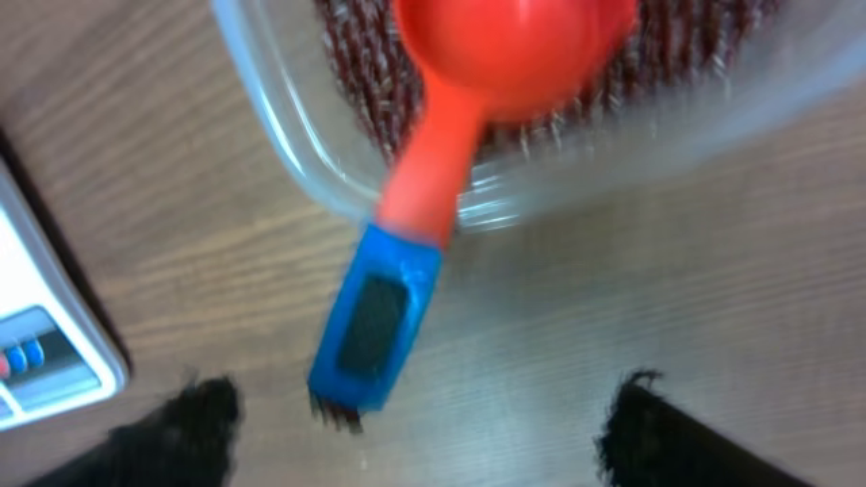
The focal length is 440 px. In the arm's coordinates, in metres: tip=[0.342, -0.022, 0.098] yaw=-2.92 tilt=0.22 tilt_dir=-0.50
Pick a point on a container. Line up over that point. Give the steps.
Container: pixel (801, 60)
Going straight down, the gripper lands at: (470, 253)
Offset right in the picture ≈ 0.114 m
Offset up in the picture ≈ 0.080 m
Picture right, in the arm's axes = (cos(yaw), sin(yaw)) = (cos(-2.92), sin(-2.92)) = (-0.976, -0.220)
Picture up, in the arm's axes = (-sin(yaw), cos(yaw)) = (0.220, -0.976)
Move = offset right × picture right + offset up × picture up = 0.114 × (-0.976, -0.220) + 0.080 × (0.220, -0.976) = (-0.094, -0.103) m
Target = tip + move = (0.342, -0.022) + (-0.094, -0.103) = (0.248, -0.125) m
Length of the move = √((-0.094)² + (-0.103)²) = 0.139 m
Lined up already (within 0.02 m)? 0.139 ≥ 0.02, so no
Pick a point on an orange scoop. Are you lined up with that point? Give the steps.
Orange scoop: pixel (509, 54)
Going straight down, the gripper lands at: (470, 253)
Offset right in the picture ≈ 0.012 m
Offset up in the picture ≈ 0.076 m
Picture right, in the arm's axes = (cos(yaw), sin(yaw)) = (cos(-2.92), sin(-2.92)) = (-0.976, -0.220)
Picture up, in the arm's axes = (-sin(yaw), cos(yaw)) = (0.220, -0.976)
Move = offset right × picture right + offset up × picture up = 0.012 × (-0.976, -0.220) + 0.076 × (0.220, -0.976) = (0.005, -0.077) m
Target = tip + move = (0.342, -0.022) + (0.005, -0.077) = (0.347, -0.099) m
Length of the move = √(0.005² + (-0.077)²) = 0.077 m
Lined up (within 0.02 m)? 0.077 ≥ 0.02, so no
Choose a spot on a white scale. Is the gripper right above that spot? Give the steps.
White scale: pixel (64, 372)
Going straight down, the gripper lands at: (470, 253)
Offset right in the picture ≈ -0.221 m
Offset up in the picture ≈ -0.078 m
Picture right, in the arm's axes = (cos(yaw), sin(yaw)) = (cos(-2.92), sin(-2.92)) = (-0.976, -0.220)
Picture up, in the arm's axes = (-sin(yaw), cos(yaw)) = (0.220, -0.976)
Move = offset right × picture right + offset up × picture up = -0.221 × (-0.976, -0.220) + (-0.078) × (0.220, -0.976) = (0.199, 0.125) m
Target = tip + move = (0.342, -0.022) + (0.199, 0.125) = (0.541, 0.103) m
Length of the move = √(0.199² + 0.125²) = 0.235 m
Lined up (within 0.02 m)? 0.235 ≥ 0.02, so no
